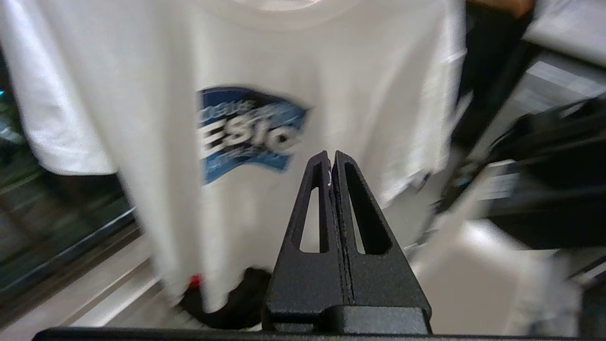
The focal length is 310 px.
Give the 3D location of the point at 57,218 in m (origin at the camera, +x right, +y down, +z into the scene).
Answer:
(-0.675, 0.122, 0.836)

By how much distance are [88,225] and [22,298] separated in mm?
247

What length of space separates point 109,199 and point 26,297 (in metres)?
0.341

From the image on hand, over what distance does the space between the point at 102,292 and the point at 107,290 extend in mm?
15

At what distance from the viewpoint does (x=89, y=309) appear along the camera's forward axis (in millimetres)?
935

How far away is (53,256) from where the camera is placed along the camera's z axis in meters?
0.876

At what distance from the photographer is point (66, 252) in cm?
90.9

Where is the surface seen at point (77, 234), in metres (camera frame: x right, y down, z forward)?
(-0.679, 0.182, 0.913)

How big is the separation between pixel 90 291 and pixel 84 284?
30mm

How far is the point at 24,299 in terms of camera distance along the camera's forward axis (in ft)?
2.828

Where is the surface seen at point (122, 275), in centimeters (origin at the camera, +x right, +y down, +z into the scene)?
(-59.8, 33.6, 100.6)

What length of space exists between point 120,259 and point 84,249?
4.52 inches

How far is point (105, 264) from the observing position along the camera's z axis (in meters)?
1.009

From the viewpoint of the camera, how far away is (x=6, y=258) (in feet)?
2.560

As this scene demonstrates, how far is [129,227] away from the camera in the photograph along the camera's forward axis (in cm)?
105.3

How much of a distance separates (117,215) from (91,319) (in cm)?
34.9

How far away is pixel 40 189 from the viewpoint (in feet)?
2.480

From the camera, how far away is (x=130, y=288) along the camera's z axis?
1074 millimetres
